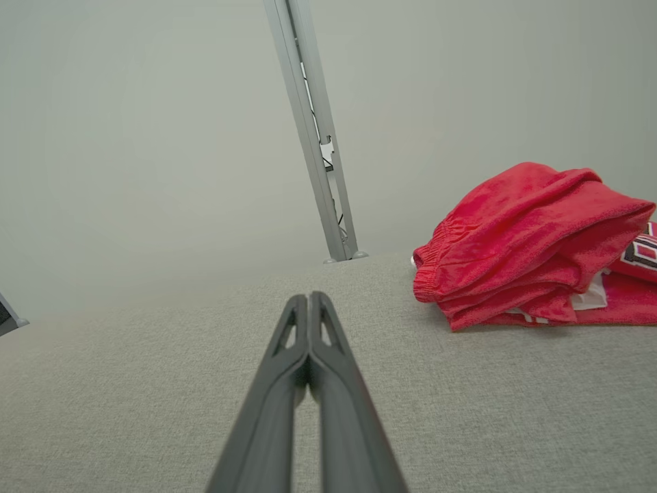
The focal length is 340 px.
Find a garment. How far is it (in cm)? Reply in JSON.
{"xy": [540, 257], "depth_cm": 23.1}
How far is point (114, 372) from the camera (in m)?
0.351
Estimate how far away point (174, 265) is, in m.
0.849
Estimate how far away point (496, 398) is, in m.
0.216
